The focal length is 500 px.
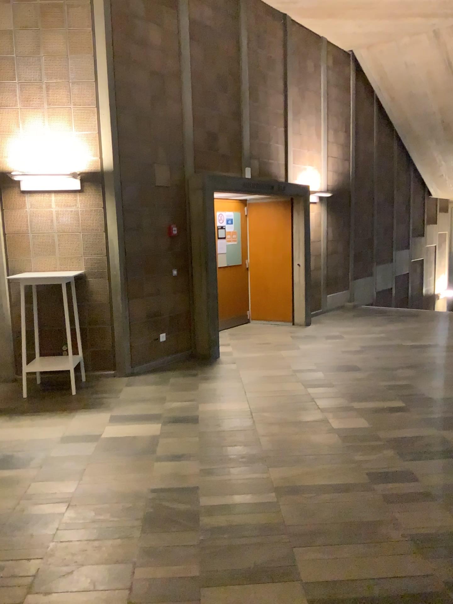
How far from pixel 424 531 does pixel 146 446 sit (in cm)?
193

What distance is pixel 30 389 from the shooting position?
4.86 m

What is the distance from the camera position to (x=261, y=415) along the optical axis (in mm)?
4230

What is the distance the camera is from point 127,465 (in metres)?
3.36

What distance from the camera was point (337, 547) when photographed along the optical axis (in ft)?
8.02

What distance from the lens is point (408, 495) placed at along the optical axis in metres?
2.89

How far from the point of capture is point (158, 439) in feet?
12.4

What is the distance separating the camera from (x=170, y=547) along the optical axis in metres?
2.49

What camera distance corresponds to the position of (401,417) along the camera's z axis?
13.3ft

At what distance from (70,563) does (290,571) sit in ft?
3.38

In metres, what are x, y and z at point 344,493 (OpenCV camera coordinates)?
(0.70, 1.16, 2.94)

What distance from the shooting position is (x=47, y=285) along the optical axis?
4.98 meters

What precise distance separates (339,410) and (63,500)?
2.35 m

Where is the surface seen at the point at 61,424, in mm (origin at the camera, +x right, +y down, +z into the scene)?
(-1333, 1050, 4074)

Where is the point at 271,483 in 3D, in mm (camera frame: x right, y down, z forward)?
(281, 1156, 3080)

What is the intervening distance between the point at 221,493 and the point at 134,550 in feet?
2.20
